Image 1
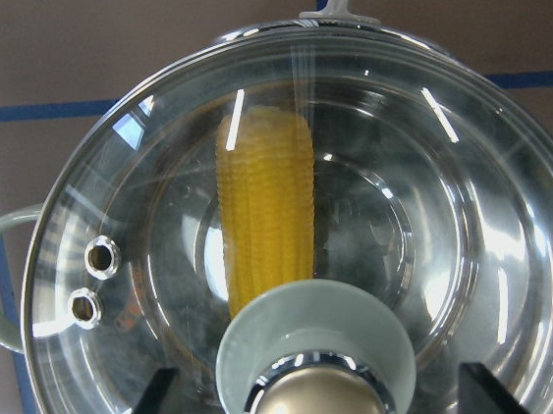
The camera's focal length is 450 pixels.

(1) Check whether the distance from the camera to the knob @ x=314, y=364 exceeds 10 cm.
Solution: Yes.
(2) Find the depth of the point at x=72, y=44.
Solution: About 30 cm.
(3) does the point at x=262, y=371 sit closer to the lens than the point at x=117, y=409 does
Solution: Yes.
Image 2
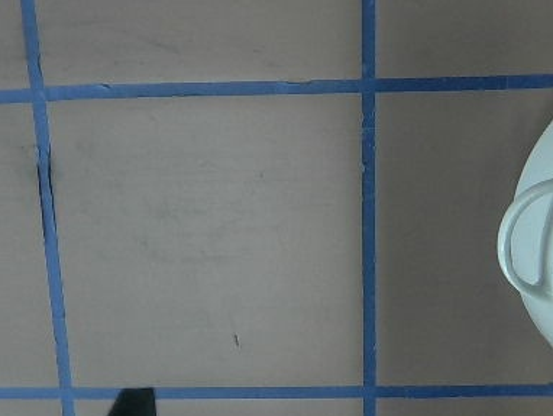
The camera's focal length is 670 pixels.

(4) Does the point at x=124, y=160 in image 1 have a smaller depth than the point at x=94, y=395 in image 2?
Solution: Yes.
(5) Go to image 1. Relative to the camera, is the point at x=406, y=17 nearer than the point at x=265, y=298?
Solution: No.
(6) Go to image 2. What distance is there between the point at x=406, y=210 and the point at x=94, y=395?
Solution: About 29 cm.
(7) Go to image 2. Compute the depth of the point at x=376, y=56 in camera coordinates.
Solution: About 47 cm.
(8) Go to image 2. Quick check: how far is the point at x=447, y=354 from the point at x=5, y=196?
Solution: About 36 cm.
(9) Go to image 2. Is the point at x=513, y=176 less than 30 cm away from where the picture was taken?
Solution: No.
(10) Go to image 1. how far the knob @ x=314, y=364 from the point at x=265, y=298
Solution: About 3 cm.
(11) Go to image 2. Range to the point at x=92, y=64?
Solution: About 48 cm.
